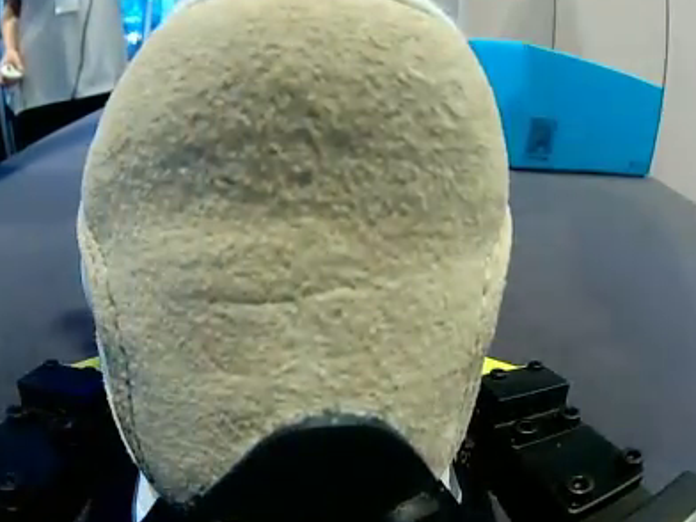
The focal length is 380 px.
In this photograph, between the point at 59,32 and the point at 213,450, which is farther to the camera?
the point at 59,32

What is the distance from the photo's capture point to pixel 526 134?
367mm

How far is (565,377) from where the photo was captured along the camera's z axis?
5.52 inches

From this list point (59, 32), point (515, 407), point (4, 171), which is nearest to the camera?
point (515, 407)

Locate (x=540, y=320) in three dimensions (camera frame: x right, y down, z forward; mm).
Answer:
(99, 33, 173)

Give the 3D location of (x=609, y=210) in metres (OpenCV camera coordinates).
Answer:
(0.266, -0.039, 0.307)

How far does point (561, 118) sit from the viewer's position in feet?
1.189

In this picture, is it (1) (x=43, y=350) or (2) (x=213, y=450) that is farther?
(1) (x=43, y=350)

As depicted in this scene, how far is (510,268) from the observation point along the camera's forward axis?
21.3 cm

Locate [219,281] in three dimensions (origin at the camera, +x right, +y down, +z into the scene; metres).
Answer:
(-0.018, 0.003, 0.052)

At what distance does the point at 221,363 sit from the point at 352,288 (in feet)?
0.075

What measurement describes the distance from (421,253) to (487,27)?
6.672ft

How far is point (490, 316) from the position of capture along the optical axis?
0.069 metres

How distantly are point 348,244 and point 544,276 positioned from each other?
0.196m

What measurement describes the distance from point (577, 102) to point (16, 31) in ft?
4.247

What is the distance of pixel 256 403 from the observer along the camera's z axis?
2.10 inches

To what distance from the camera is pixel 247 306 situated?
5.3 centimetres

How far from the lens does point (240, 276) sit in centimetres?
5.2

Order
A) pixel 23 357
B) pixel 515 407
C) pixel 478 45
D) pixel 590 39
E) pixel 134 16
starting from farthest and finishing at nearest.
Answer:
pixel 590 39 → pixel 134 16 → pixel 478 45 → pixel 23 357 → pixel 515 407

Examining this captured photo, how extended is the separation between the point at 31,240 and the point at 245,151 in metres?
0.245

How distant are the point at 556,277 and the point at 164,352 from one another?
0.220 m

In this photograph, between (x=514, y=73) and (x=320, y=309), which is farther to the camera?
(x=514, y=73)

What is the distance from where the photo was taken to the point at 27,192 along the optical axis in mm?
252
